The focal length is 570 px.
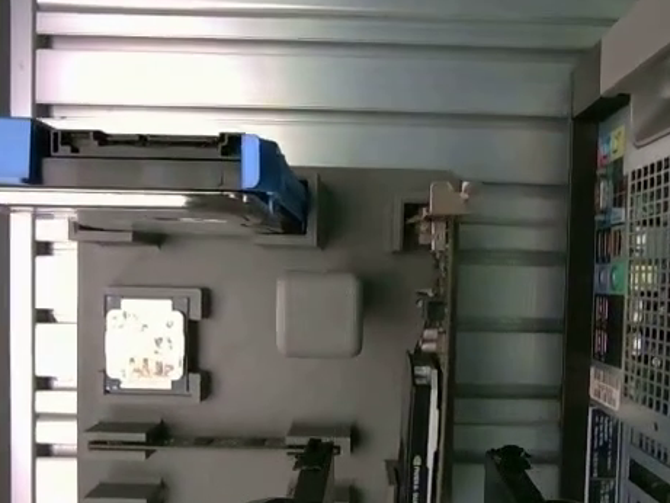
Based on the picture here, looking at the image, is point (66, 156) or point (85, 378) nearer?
point (66, 156)

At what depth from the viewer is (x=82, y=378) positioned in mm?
336

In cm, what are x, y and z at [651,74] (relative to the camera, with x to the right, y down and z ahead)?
(13.8, -7.7, 24.3)

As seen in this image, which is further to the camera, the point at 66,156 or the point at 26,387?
the point at 26,387

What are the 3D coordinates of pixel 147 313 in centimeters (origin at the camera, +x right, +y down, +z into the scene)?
(-10.3, 3.4, 32.1)

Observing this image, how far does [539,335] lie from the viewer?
0.327 meters

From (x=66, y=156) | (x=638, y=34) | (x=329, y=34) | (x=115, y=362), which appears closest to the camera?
(x=66, y=156)

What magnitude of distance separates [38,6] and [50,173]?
22.3 centimetres

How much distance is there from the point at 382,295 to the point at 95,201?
7.06 inches

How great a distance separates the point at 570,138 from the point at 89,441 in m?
0.313

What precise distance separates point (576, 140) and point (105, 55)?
0.905 feet

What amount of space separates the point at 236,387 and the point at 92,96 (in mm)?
190

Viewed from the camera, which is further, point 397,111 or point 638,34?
point 397,111

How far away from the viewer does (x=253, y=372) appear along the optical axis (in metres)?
0.331

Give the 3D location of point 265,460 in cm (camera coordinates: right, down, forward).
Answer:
(-4.0, 12.1, 32.8)

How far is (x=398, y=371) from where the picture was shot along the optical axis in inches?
12.92

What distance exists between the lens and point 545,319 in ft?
1.072

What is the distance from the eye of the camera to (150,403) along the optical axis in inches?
12.70

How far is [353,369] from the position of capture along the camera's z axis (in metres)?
0.329

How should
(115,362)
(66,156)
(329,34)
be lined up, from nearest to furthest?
1. (66,156)
2. (115,362)
3. (329,34)

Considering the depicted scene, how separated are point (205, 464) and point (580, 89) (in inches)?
11.72

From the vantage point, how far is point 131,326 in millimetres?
321

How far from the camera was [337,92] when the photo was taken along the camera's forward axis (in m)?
0.341
